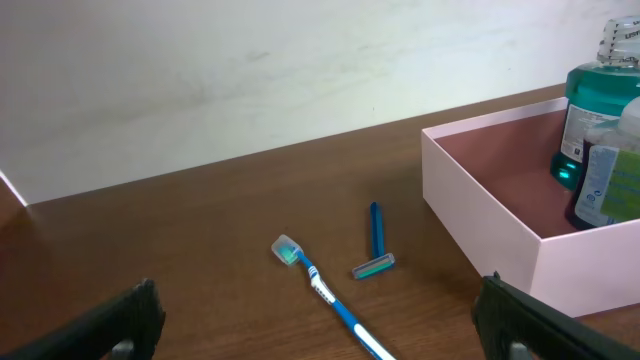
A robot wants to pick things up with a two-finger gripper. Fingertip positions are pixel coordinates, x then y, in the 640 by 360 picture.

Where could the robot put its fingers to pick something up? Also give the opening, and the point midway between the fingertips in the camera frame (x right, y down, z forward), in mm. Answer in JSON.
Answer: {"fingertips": [[368, 258], [380, 281]], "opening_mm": 33, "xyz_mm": [52, 87, 319]}

